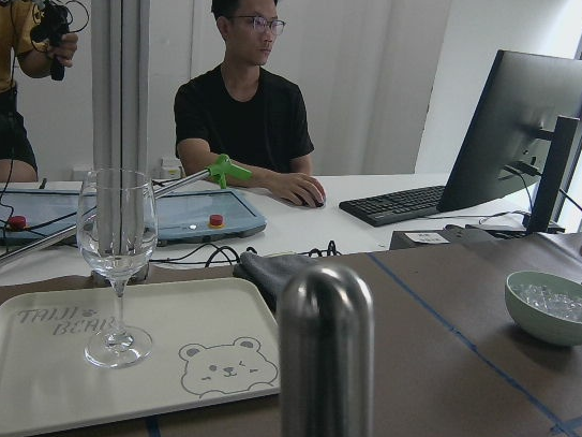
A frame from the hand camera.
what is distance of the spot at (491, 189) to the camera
1.080 m
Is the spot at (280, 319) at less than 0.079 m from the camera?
No
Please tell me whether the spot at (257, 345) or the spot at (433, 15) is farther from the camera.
The spot at (433, 15)
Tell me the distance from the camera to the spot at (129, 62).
0.558 m
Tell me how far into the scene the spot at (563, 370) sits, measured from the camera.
0.607 m
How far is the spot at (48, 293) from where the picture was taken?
0.609 m
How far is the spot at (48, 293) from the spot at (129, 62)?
0.294 m
